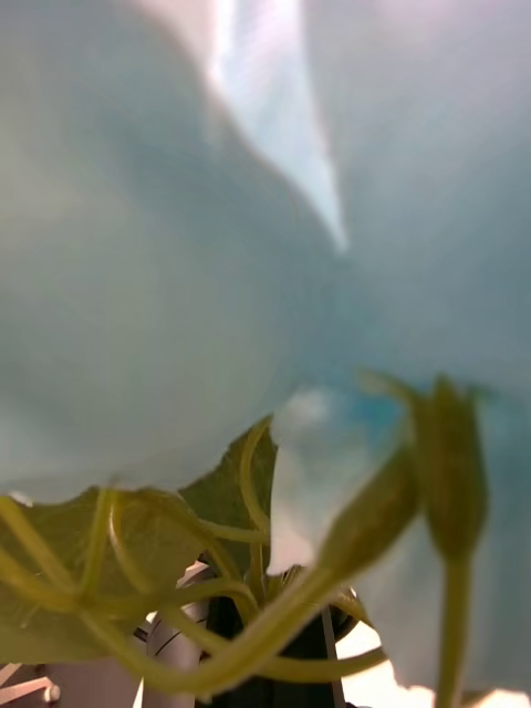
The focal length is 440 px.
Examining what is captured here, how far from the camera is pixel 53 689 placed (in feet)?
6.01

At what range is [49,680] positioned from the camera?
1874 mm
